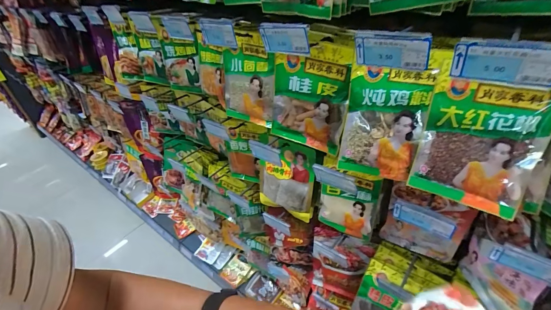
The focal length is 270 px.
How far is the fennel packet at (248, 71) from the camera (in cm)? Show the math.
Endpoints: (255, 29), (254, 123)
Actual size ≈ 19.8 cm
Size in pixels = √((255 - 254)² + (123 - 29)²) = 94 px
Distance from the camera = focal length · actual size / size in pixels = 270 · 19.8 / 94 = 56.9 cm
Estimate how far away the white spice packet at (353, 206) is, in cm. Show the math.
Endpoints: (319, 208), (378, 208)
Actual size ≈ 12.6 cm
Size in pixels = 378 - 319 = 59 px
Distance from the camera = focal length · actual size / size in pixels = 270 · 12.6 / 59 = 57.7 cm
